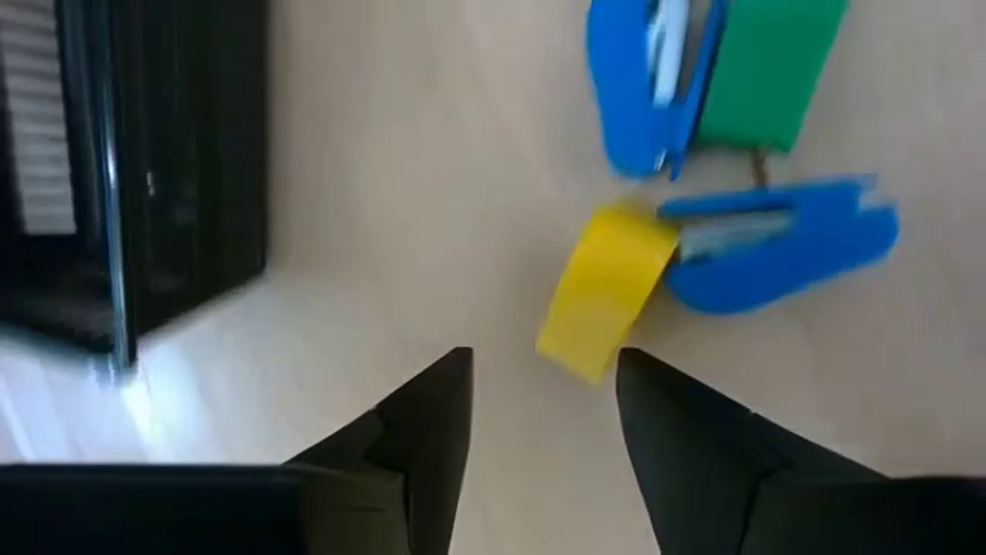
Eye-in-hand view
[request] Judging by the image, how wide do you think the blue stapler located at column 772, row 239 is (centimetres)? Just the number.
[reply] 2.1
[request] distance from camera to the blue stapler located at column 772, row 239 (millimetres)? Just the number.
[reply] 97
